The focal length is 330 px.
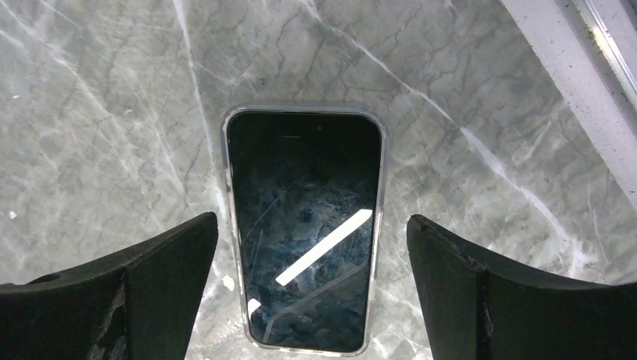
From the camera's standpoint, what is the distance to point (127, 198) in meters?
0.18

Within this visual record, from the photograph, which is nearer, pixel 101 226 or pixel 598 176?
pixel 598 176

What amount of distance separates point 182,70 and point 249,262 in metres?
0.10

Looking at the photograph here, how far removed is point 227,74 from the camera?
5.82 inches

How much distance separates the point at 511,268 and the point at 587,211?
11.3 centimetres

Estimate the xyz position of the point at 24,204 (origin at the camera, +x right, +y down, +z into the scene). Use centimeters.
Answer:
(-17.5, 1.5, 18.8)

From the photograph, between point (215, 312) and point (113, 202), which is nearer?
point (113, 202)

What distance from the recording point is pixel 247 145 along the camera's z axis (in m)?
0.15

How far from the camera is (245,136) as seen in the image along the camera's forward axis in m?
0.15

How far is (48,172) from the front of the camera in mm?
178

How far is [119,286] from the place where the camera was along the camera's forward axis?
0.256ft

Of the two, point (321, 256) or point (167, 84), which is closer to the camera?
point (167, 84)

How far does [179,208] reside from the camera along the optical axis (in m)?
0.18

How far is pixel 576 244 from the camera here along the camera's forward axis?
164 millimetres

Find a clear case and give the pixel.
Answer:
(236, 226)

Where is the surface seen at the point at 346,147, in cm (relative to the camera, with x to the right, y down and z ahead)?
(1.0, -1.4, 14.6)

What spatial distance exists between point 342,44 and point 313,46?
0.01 metres

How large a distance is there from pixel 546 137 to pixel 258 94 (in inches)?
5.20
